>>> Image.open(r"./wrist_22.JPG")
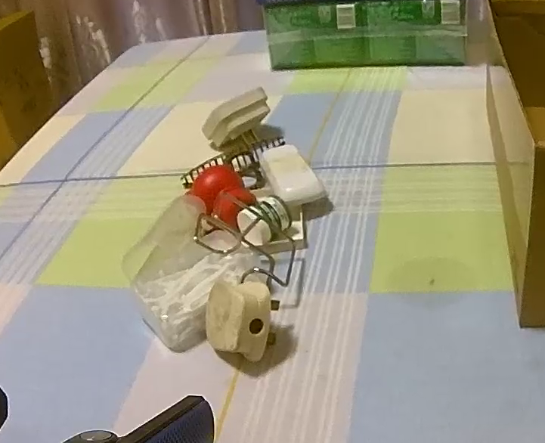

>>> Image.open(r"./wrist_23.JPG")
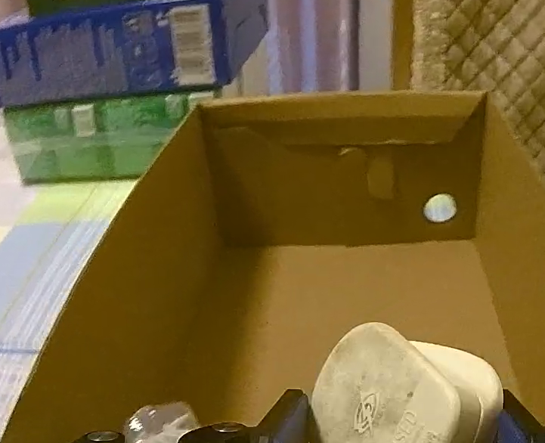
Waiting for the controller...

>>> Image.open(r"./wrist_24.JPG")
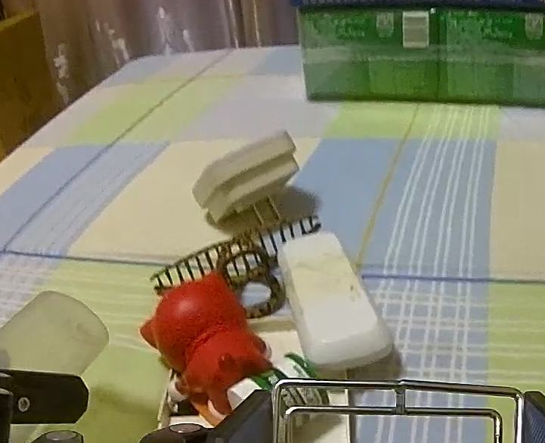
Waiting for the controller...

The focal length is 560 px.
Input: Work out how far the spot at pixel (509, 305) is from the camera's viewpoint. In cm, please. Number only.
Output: 27.6
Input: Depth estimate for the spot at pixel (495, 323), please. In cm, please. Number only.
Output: 26.7
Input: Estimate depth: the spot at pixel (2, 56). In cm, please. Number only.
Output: 110.6
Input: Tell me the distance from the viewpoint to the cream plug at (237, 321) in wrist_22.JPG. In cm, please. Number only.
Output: 33.3
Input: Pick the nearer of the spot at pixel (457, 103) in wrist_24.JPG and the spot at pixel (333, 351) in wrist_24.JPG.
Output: spot at pixel (333, 351) in wrist_24.JPG
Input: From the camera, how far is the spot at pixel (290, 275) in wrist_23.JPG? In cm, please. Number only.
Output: 43.0
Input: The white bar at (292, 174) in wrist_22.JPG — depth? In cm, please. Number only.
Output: 48.8
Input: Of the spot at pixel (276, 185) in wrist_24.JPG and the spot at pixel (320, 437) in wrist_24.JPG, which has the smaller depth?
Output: spot at pixel (320, 437) in wrist_24.JPG
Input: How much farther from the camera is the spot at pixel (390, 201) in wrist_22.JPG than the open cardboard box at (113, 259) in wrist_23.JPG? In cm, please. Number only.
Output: 20.3
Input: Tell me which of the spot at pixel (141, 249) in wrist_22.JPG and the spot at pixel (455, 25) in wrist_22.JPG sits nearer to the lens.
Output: spot at pixel (141, 249) in wrist_22.JPG
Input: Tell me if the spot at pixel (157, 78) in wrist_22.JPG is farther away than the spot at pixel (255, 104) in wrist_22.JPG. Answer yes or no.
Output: Yes.
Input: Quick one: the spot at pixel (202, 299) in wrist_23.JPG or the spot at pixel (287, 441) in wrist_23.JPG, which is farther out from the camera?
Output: spot at pixel (202, 299) in wrist_23.JPG
